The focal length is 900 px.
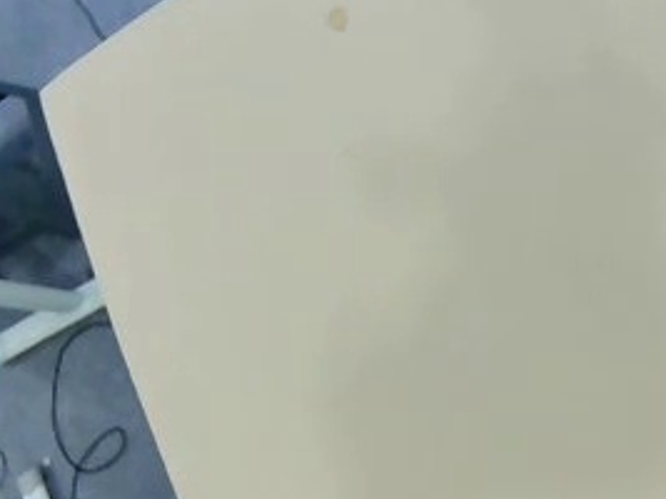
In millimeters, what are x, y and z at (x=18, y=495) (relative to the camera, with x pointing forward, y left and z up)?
(1785, 670, -504)

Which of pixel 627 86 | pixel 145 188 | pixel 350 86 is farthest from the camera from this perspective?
pixel 145 188

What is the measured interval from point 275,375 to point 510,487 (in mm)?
181

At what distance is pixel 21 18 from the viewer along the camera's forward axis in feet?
6.520

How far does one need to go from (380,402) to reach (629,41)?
295mm

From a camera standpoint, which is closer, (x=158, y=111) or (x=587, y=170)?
(x=587, y=170)

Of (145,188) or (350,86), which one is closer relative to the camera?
(350,86)

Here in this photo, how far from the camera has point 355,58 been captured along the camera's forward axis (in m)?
0.646

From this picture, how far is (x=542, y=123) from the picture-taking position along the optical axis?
58.7cm

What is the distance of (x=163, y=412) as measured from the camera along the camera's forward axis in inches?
25.89

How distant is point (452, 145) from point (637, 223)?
0.443ft

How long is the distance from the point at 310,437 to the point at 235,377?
0.235ft

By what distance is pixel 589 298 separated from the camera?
1.830 ft

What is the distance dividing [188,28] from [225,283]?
0.210 m

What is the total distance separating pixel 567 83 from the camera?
1.919 feet

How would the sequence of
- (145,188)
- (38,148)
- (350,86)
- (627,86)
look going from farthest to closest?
(38,148)
(145,188)
(350,86)
(627,86)

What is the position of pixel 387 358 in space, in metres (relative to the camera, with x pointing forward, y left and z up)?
(0.601, -0.036, -0.072)

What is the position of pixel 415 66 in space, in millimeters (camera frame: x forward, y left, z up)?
(628, -56, 129)

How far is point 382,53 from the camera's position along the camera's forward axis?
2.095 feet

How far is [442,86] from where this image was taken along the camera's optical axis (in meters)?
0.618

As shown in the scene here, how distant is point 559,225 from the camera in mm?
572

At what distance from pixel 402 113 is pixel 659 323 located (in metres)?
0.226
